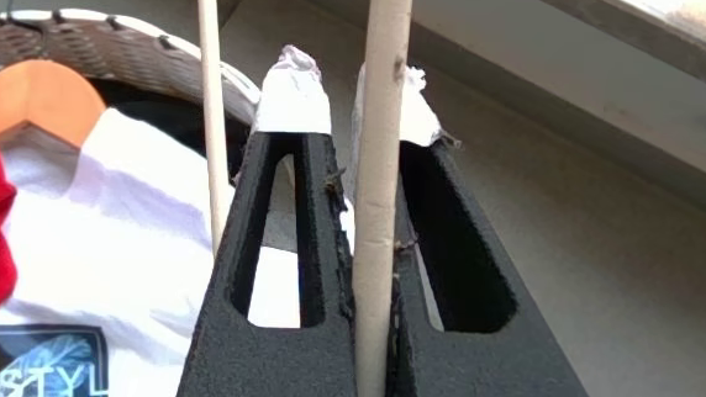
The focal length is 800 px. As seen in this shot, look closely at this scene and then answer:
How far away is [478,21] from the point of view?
688 mm

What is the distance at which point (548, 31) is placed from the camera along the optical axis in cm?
64.4

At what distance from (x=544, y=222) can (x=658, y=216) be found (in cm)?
10.4

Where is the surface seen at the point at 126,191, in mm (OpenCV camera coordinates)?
(-129, -4, 453)

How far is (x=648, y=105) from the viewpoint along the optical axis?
2.201ft

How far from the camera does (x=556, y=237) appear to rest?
79.4 centimetres

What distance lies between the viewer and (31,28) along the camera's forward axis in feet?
1.61

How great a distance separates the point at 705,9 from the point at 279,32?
1.413ft

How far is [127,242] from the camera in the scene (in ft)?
1.48

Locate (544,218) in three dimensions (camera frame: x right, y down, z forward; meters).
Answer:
(0.182, 0.016, 0.797)

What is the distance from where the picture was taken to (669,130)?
0.69m

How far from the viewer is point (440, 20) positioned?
2.397ft

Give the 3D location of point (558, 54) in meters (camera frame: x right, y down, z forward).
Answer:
(0.168, -0.120, 0.672)

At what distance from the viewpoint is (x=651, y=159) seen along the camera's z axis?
75.8 centimetres
